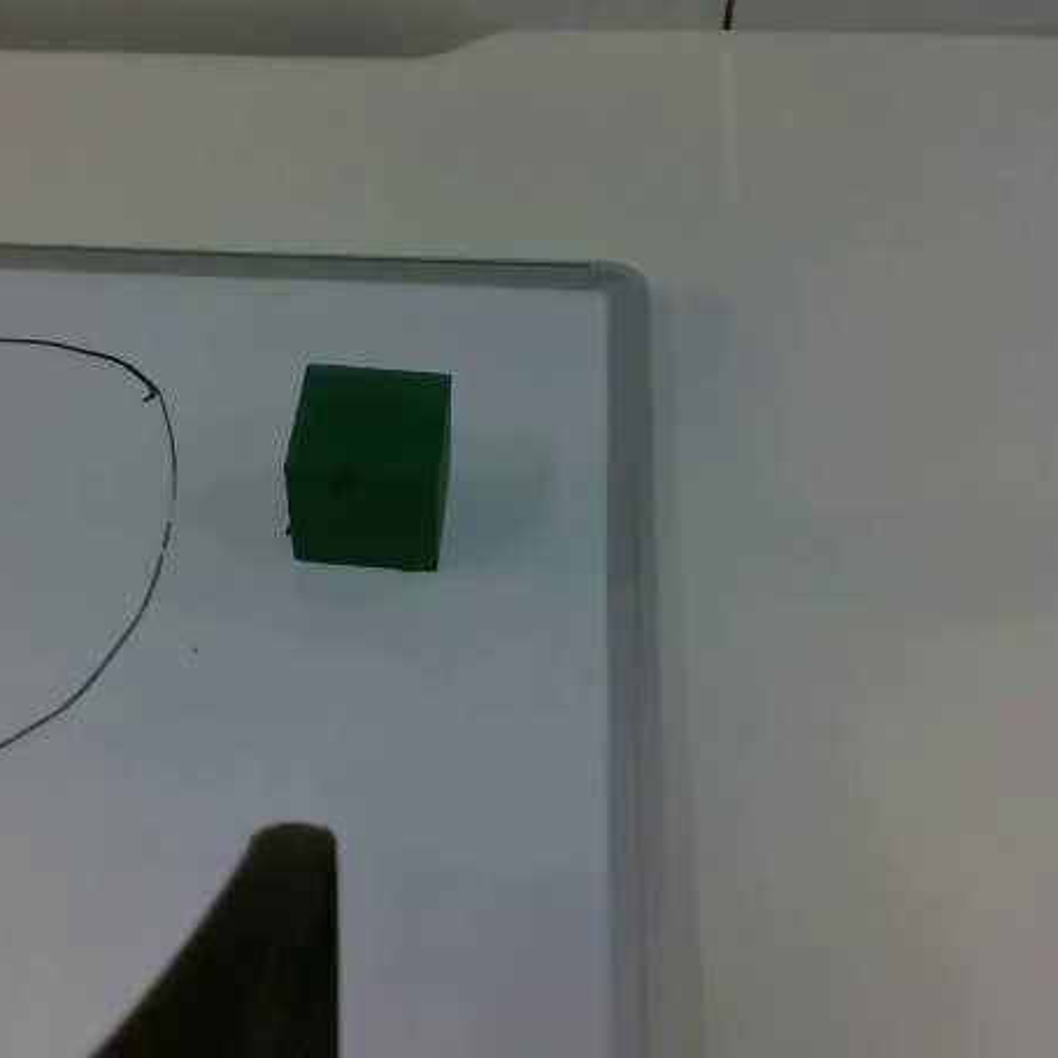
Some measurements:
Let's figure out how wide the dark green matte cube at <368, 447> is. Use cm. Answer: 5.1 cm.
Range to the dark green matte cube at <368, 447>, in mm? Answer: 453 mm.
